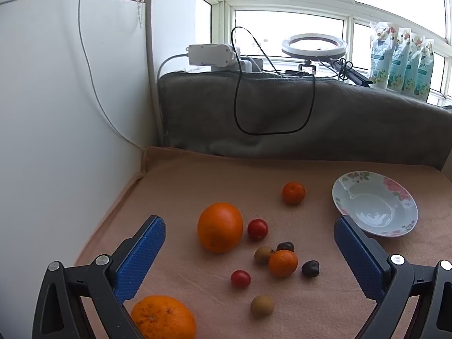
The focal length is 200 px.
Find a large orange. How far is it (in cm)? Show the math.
Position in the image: (220, 227)
Opposite edges: (196, 228), (243, 228)
Span in pixels = 243 − 196 = 47 px
Physical span ≈ 6.2 cm
Depth = focal length × physical span / span in pixels = 200 × 6.2 / 47 = 26.4 cm
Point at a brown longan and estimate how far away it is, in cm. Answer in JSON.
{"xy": [263, 254], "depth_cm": 24.3}
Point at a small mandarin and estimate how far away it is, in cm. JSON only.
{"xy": [282, 262], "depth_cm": 21.8}
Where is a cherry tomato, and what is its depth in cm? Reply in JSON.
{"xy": [240, 278], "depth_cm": 20.8}
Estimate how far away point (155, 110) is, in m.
0.431
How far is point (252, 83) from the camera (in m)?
0.367
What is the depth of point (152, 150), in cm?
41.4
